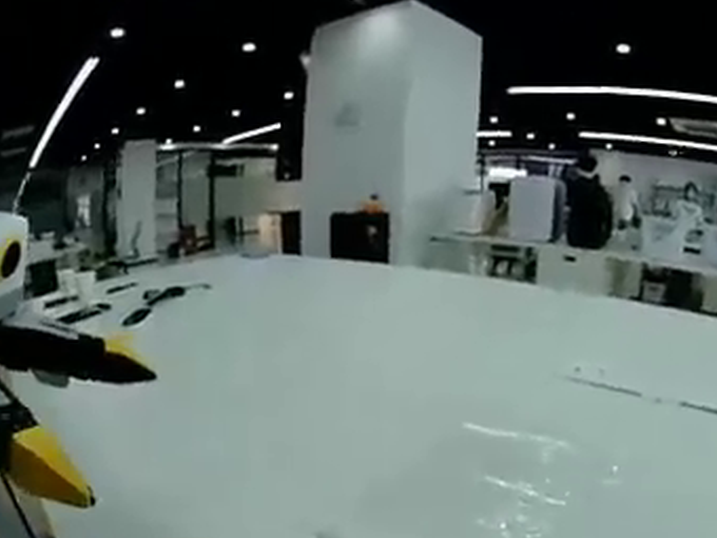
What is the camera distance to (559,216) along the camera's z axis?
8.158ft

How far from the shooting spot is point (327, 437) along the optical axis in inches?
16.63

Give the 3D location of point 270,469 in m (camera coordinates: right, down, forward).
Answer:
(-0.085, 0.172, 0.365)

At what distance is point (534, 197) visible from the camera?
8.101ft

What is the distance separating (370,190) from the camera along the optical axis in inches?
114.41

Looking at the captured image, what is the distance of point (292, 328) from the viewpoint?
0.812m

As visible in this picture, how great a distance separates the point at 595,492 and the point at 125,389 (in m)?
0.579

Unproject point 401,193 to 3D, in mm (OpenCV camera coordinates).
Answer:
(257, -477, 2770)

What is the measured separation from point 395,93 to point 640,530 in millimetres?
2908

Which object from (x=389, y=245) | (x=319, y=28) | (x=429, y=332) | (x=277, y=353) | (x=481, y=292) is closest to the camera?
(x=277, y=353)

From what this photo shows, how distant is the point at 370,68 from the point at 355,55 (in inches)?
7.91

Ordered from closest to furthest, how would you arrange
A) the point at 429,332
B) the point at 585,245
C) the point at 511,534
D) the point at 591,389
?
the point at 511,534
the point at 591,389
the point at 429,332
the point at 585,245

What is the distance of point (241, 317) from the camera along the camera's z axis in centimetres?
90.4

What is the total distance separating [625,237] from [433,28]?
2024 millimetres

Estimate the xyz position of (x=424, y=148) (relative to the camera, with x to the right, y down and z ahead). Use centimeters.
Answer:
(41.4, -81.5, 291.2)

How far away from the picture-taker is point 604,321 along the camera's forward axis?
2.757ft

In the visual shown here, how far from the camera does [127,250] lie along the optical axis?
5.721 metres

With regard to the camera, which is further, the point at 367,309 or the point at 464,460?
the point at 367,309

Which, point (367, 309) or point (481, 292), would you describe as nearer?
point (367, 309)

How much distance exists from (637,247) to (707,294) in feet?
7.400

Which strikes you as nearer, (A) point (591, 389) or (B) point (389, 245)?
(A) point (591, 389)

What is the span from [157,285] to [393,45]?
232.9 centimetres

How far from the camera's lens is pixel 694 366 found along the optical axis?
0.556 metres
